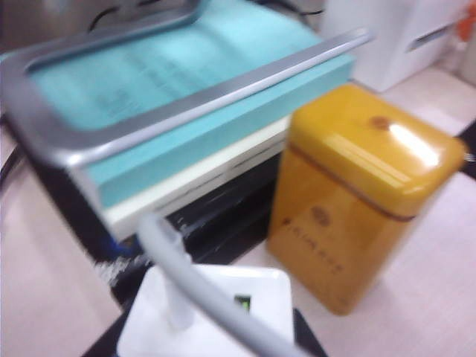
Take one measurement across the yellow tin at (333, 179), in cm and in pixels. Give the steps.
Real span: about 7.6 cm
Edge pixels: (287, 144), (404, 232)
Span in pixels = sqrt((404 - 287)^2 + (232 - 144)^2) = 146 px
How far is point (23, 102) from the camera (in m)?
0.225
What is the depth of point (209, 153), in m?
0.244
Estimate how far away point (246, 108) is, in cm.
25.2
